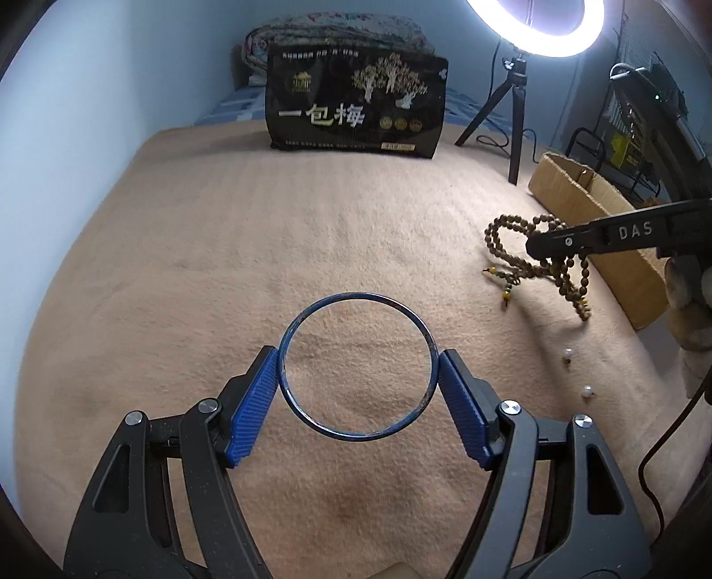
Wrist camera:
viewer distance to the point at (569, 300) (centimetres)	16.2
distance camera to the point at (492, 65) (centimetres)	116.5
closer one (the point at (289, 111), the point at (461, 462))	point at (461, 462)
